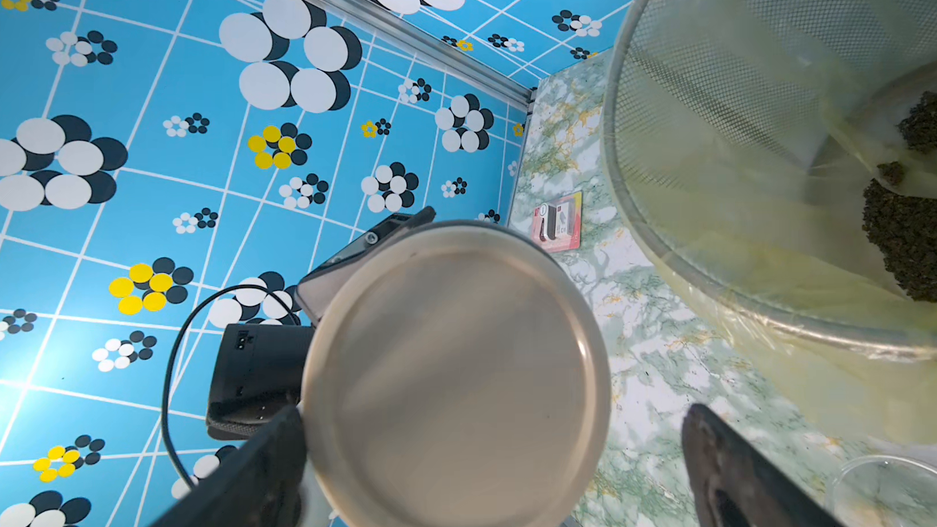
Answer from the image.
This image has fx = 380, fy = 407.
- What move in the plane perpendicular to the gripper's axis makes the tool tip face the beige lid @ 454,406 head-on? Answer in centimetres.
- Left: 0.7 cm, up: 0.6 cm.
- From this vantage point, how far off is the beige lid @ 454,406? Answer in centimetres.
- Approx. 9.3 cm.
